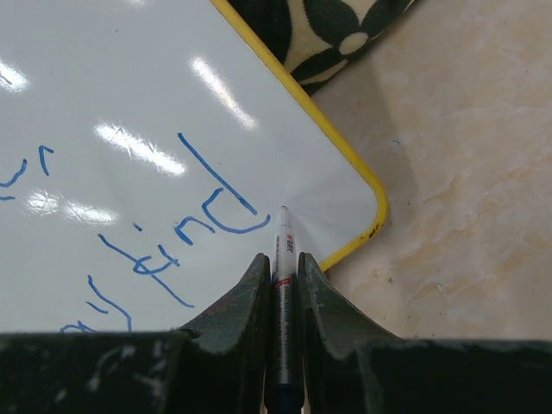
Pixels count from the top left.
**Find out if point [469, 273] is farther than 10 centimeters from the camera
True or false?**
true

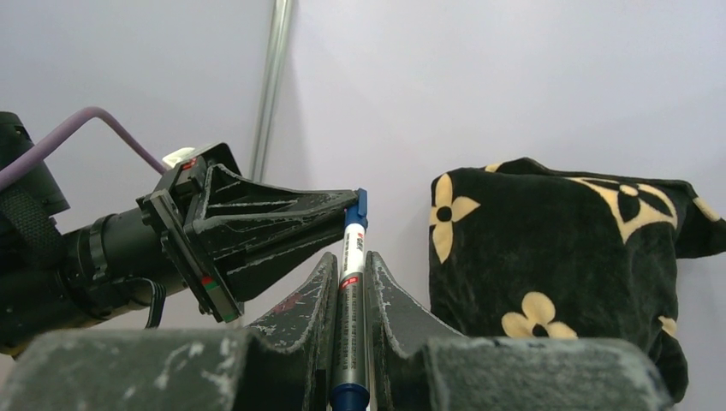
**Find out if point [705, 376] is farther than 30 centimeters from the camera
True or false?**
true

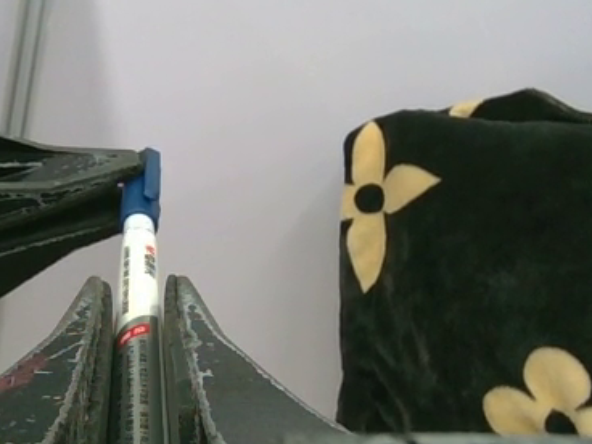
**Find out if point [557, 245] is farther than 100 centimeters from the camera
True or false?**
false

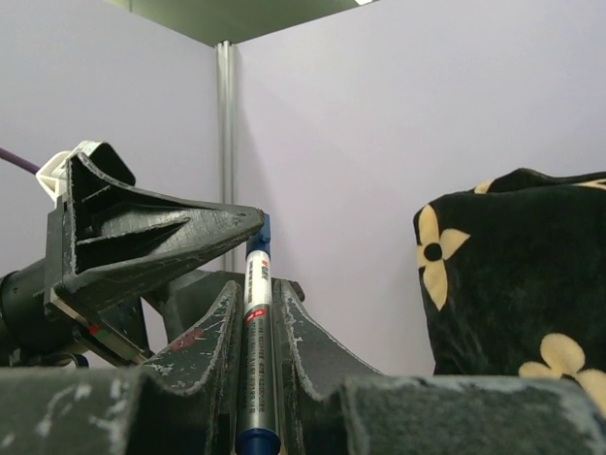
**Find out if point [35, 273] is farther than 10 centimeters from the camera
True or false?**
true

